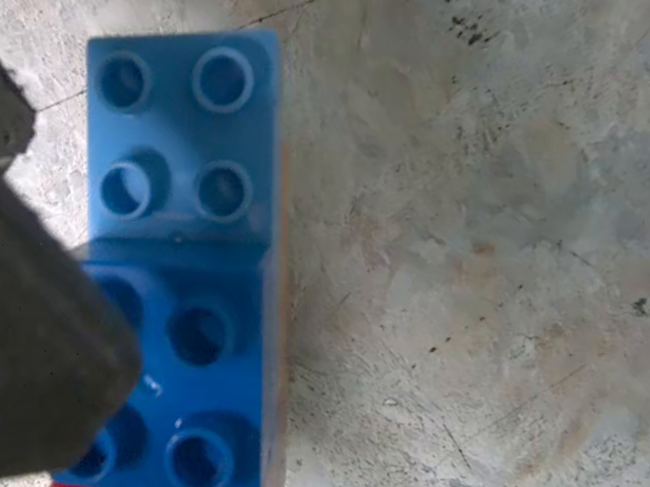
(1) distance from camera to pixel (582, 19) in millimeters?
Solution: 183 millimetres
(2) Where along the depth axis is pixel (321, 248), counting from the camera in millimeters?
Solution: 187 millimetres
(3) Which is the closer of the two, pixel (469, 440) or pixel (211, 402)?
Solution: pixel (211, 402)
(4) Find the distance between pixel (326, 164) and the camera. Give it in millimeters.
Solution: 185 millimetres
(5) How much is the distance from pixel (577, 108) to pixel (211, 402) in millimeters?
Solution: 132 millimetres
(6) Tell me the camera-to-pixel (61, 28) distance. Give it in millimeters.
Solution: 177 millimetres
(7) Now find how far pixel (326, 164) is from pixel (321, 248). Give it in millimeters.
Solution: 21 millimetres
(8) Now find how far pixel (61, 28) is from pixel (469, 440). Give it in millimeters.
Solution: 154 millimetres
